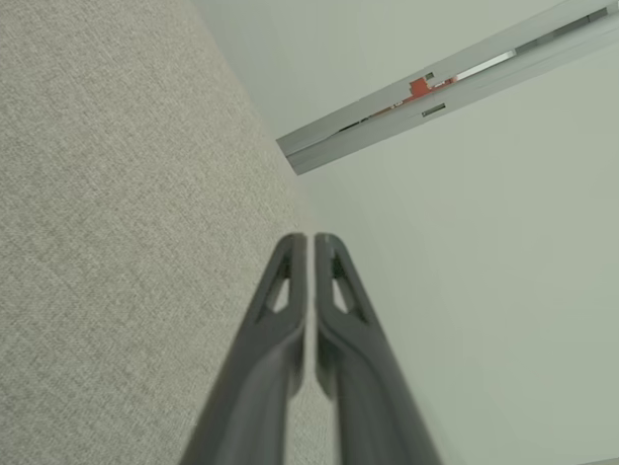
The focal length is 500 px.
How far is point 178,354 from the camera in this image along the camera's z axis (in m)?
0.225

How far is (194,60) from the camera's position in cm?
34.0

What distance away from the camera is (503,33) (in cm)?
65.3

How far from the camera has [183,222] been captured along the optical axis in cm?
25.9

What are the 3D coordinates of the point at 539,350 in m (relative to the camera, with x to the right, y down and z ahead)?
(0.428, 0.218, 0.929)

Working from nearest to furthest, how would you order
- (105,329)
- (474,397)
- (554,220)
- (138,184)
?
1. (105,329)
2. (138,184)
3. (554,220)
4. (474,397)

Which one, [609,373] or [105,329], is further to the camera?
[609,373]

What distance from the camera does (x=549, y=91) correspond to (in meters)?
0.684

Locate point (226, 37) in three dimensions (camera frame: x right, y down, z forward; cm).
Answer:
(-12.0, -28.1, 70.0)

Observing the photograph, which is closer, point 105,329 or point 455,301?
point 105,329

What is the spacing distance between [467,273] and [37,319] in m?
0.782

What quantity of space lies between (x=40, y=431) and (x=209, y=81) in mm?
256

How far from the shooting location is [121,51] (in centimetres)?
26.5

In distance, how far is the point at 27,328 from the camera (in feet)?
0.548

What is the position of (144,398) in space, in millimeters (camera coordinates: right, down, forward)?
(-68, 68, 200)

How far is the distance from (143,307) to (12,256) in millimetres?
60

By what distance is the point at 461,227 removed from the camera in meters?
0.814

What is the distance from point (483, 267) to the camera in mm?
851

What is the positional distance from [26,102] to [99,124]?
37 millimetres

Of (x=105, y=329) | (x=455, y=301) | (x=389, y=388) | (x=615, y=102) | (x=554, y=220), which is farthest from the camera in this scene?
(x=455, y=301)

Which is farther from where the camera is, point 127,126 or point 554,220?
point 554,220

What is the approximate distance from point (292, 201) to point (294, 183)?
0.087 ft

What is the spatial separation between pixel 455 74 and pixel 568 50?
146 millimetres
